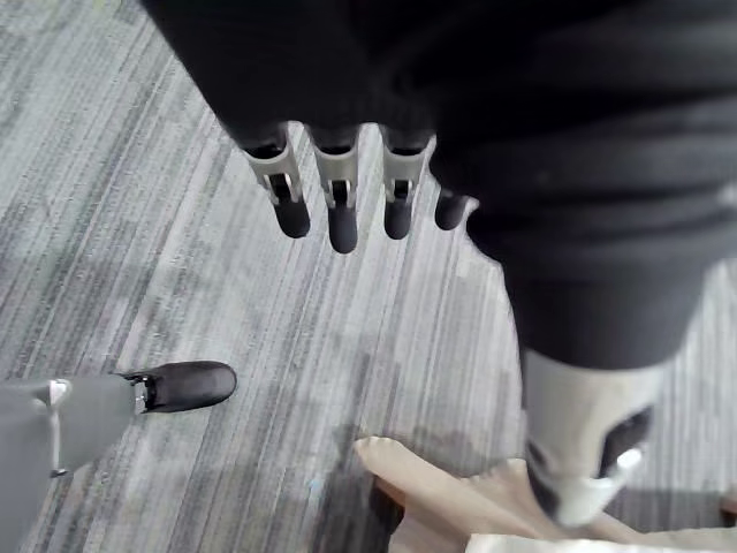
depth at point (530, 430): 10.3 centimeters.
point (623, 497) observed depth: 93.9 centimeters.
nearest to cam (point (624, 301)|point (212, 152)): Point (624, 301).
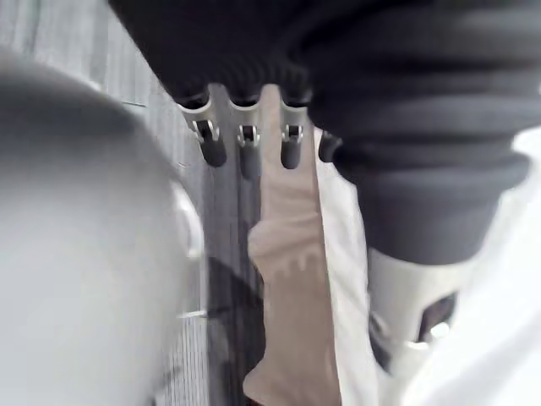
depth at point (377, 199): 6.6 centimeters.
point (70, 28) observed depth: 58.2 centimeters.
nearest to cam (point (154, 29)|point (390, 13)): Point (390, 13).
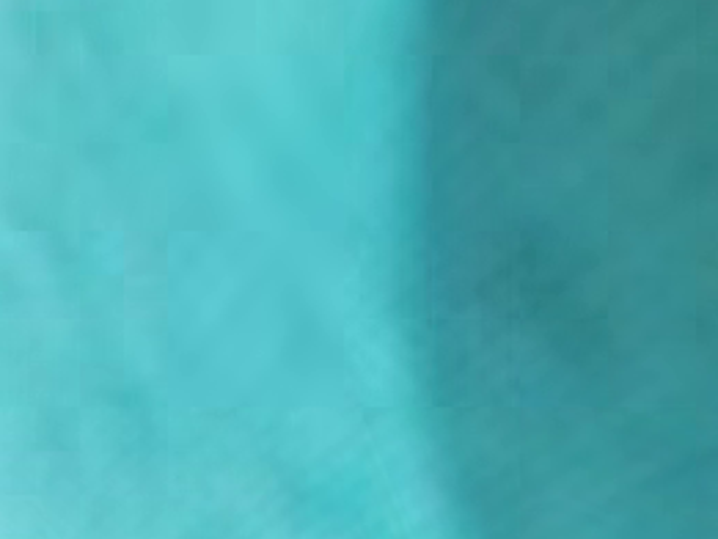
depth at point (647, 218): 5.1 centimeters.
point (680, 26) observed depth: 5.1 centimeters.
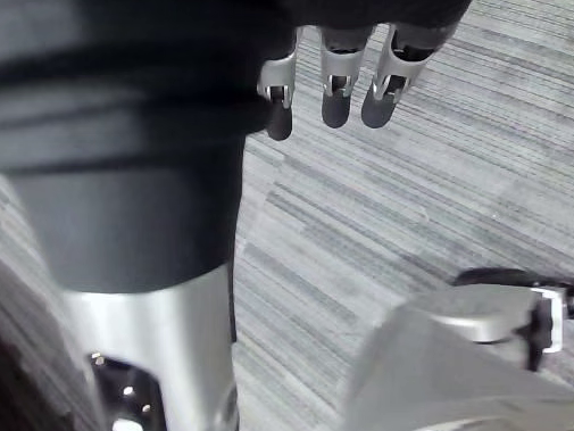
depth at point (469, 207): 53.7 centimeters.
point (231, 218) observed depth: 6.7 centimeters.
